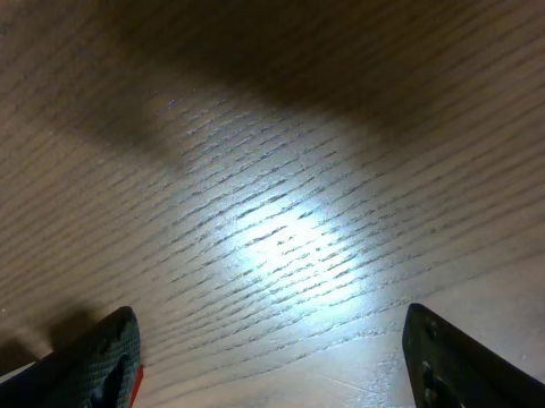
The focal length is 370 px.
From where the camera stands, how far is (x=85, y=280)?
14.9 cm

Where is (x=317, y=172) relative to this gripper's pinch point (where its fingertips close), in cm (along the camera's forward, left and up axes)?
(3.5, -1.8, 4.5)

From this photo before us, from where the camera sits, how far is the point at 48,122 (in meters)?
0.12

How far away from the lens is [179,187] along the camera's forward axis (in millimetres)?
132

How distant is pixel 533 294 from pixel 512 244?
0.03 meters

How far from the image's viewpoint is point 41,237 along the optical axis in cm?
14.1

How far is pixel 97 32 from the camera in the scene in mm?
111

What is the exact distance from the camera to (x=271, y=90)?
0.387 feet

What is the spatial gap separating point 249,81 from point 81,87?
5.5 cm

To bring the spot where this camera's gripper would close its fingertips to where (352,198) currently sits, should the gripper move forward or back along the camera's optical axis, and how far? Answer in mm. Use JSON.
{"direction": "forward", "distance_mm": 39}

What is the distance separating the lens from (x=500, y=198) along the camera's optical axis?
134 millimetres

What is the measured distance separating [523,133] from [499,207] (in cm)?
2.8

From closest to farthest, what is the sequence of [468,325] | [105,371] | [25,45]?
[105,371] < [25,45] < [468,325]

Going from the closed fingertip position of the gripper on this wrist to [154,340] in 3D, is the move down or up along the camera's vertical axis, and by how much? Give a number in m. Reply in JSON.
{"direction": "down", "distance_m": 0.026}

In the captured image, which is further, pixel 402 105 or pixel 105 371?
pixel 402 105

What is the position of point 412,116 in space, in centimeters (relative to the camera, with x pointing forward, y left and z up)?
(12.2, -4.6, 2.9)

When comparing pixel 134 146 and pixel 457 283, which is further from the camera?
pixel 457 283

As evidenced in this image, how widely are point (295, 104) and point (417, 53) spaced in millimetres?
40

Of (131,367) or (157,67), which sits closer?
(131,367)

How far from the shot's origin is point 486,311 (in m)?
0.15

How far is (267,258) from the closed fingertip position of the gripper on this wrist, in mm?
51

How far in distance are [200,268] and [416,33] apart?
111 millimetres

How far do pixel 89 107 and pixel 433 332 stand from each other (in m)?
0.12

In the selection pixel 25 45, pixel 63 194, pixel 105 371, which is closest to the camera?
pixel 105 371

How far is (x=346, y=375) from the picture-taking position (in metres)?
0.17

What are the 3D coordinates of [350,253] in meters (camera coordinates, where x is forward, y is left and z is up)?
(0.143, -0.030, -0.019)

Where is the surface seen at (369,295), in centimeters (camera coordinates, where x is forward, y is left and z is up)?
(15.2, -4.0, -3.7)
